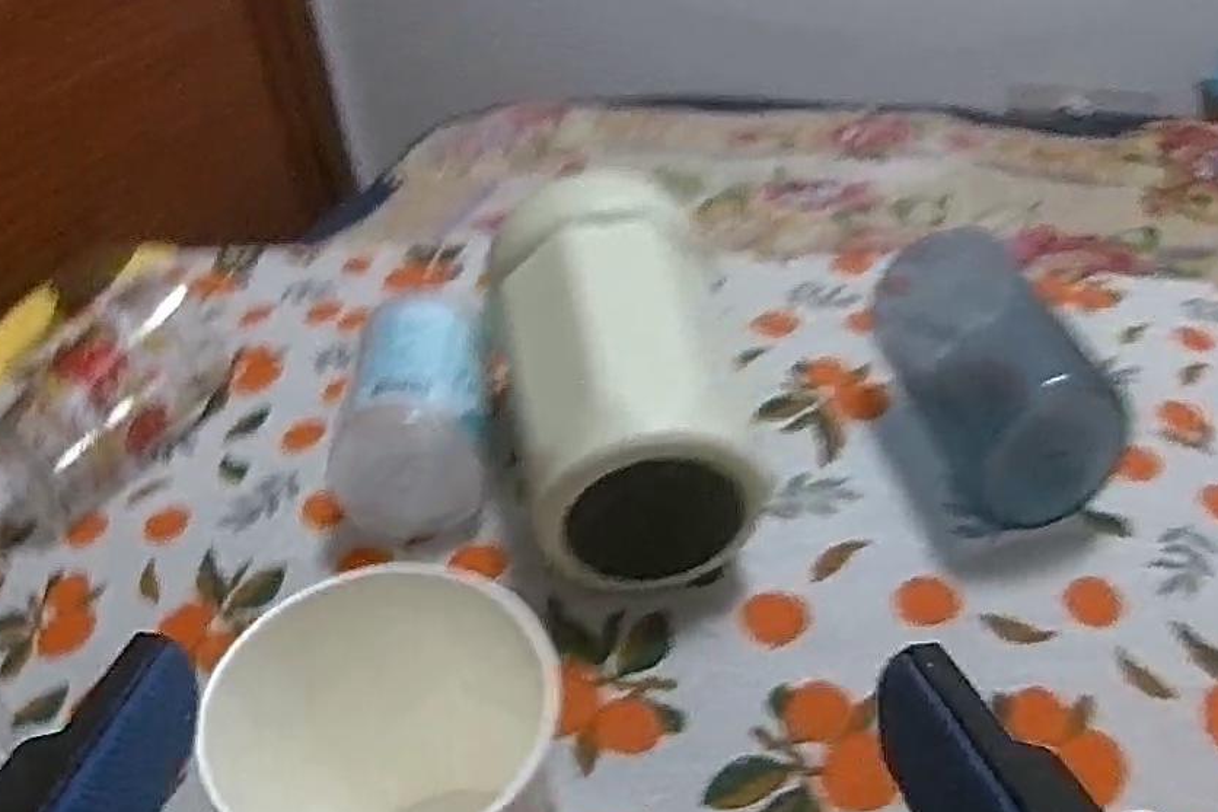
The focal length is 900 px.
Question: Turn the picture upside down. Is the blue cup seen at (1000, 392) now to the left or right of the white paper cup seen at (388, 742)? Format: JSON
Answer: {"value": "left"}

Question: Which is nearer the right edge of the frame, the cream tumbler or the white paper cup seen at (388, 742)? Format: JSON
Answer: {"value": "the cream tumbler"}

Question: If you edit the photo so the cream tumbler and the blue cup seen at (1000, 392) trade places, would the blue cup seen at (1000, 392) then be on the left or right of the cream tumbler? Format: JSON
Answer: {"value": "left"}

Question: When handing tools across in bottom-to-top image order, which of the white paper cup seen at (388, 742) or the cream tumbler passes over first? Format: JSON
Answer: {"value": "the white paper cup"}

